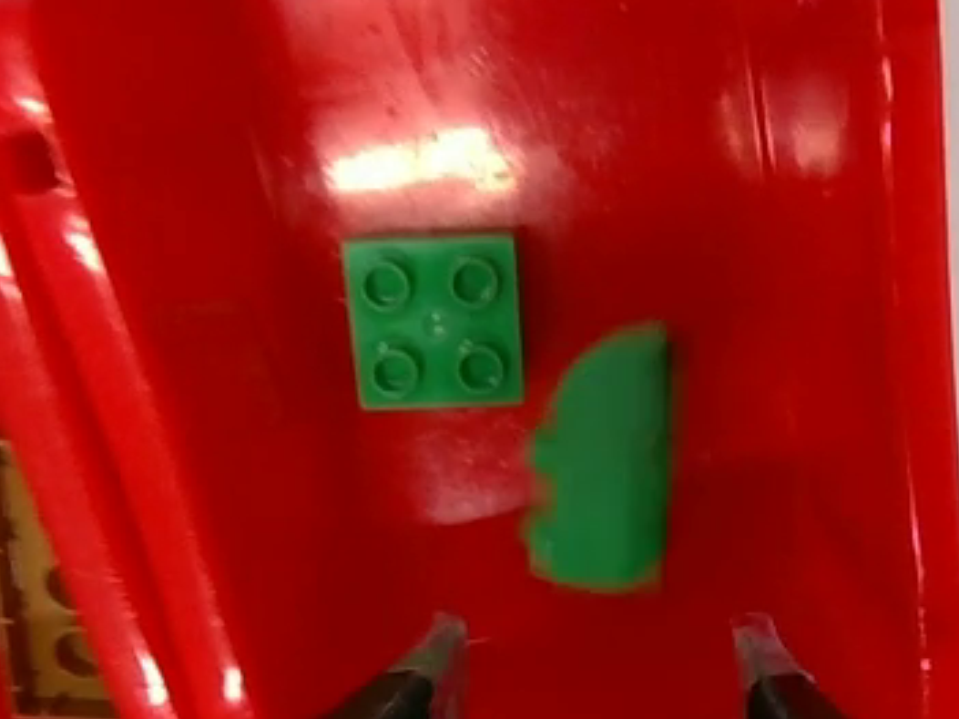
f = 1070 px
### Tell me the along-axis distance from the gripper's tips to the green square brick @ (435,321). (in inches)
3.0

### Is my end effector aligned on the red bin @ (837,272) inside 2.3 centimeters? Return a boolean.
False

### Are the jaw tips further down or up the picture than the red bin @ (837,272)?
Down

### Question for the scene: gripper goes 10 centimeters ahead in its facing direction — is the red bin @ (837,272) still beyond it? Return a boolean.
False

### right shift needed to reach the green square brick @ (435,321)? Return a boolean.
False

